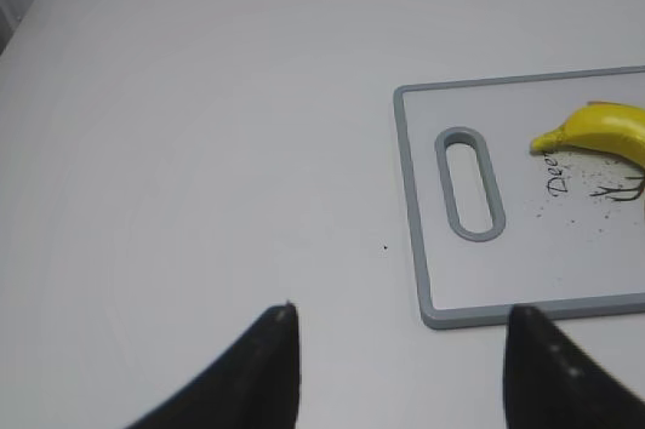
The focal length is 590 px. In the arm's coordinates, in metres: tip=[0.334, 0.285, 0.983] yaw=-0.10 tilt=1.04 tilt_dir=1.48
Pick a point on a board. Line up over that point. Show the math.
Board: pixel (418, 223)
Going straight down, the gripper lands: below the image
Gap right in the image ≈ 0.011 m
Gap up in the image ≈ 0.198 m
Image right, in the arm's axes = (cos(yaw), sin(yaw)) = (cos(-0.10), sin(-0.10)) = (0.995, -0.100)
Image up, in the arm's axes = (-sin(yaw), cos(yaw)) = (0.100, 0.995)
Move = gap right × image right + gap up × image up = 0.011 × (0.995, -0.100) + 0.198 × (0.100, 0.995) = (0.031, 0.196) m
Target = tip + move = (0.334, 0.285) + (0.031, 0.196) = (0.365, 0.481) m
Length of the move = √(0.031² + 0.196²) = 0.198 m
Lined up before moving (within 0.02 m)? 0.198 ≥ 0.02, so no
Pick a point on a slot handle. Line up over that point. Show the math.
Slot handle: pixel (469, 184)
Going straight down, the gripper lands: below the image
Gap right in the image ≈ 0.050 m
Gap up in the image ≈ 0.233 m
Image right, in the arm's axes = (cos(yaw), sin(yaw)) = (cos(-0.10), sin(-0.10)) = (0.995, -0.100)
Image up, in the arm's axes = (-sin(yaw), cos(yaw)) = (0.100, 0.995)
Move = gap right × image right + gap up × image up = 0.050 × (0.995, -0.100) + 0.233 × (0.100, 0.995) = (0.073, 0.227) m
Target = tip + move = (0.334, 0.285) + (0.073, 0.227) = (0.407, 0.512) m
Length of the move = √(0.073² + 0.227²) = 0.238 m
Lined up before moving (within 0.02 m)? 0.238 ≥ 0.02, so no
